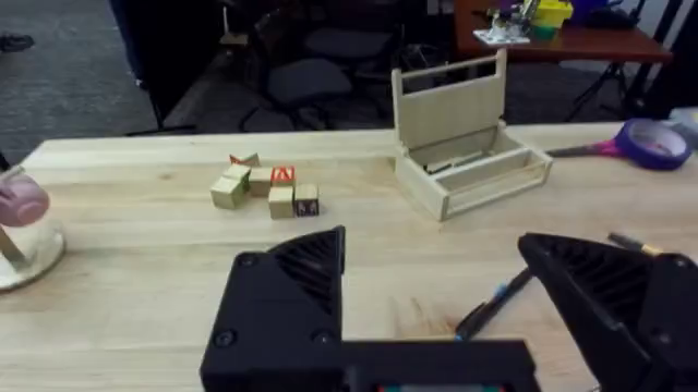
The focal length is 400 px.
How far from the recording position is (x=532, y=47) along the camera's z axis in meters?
1.346

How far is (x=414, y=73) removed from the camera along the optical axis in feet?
1.773

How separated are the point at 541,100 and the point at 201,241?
9.181 ft

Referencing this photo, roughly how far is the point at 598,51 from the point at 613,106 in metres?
1.621

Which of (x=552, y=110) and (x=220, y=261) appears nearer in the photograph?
(x=220, y=261)

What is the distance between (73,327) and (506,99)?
9.320ft

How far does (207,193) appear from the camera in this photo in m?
0.567

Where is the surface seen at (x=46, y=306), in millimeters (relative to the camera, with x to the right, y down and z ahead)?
(-316, 112, 419)

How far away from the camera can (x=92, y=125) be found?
2.340m

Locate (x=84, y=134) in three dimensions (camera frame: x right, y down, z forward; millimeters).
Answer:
(-1490, -377, 2265)

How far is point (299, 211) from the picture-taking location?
519mm

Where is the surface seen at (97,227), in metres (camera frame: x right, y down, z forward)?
(-0.321, 0.035, 0.514)

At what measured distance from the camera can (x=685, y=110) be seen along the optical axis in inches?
25.82

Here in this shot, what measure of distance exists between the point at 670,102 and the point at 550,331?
2.535 m

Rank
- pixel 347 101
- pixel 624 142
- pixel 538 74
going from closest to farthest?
pixel 624 142
pixel 347 101
pixel 538 74

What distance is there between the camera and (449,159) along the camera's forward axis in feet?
1.979

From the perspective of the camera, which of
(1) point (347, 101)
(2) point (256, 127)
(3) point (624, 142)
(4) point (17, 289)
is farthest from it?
(1) point (347, 101)

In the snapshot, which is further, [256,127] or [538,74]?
[538,74]

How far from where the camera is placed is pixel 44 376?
0.360 metres

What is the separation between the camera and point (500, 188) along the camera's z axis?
54.8cm

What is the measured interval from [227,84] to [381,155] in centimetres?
257.5

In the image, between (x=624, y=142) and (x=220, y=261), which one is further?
(x=624, y=142)

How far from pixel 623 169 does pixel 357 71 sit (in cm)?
275.8
